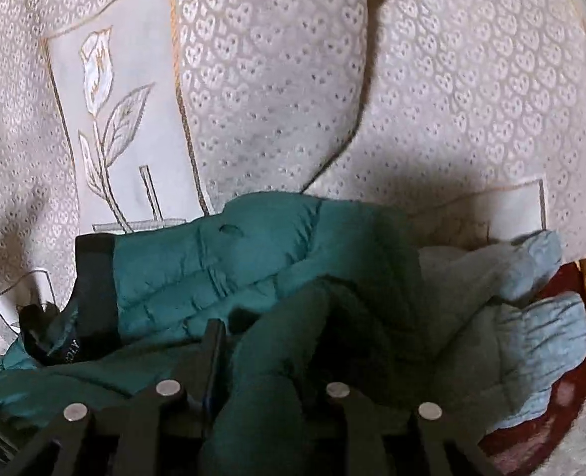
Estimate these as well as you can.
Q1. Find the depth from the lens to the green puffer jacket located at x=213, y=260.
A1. 0.140 m

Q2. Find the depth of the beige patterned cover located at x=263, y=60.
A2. 0.114 m

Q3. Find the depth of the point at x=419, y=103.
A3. 0.146 m

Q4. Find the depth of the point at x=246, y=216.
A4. 0.141 m

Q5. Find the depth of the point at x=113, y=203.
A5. 0.171 m

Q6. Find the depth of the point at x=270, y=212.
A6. 0.138 m

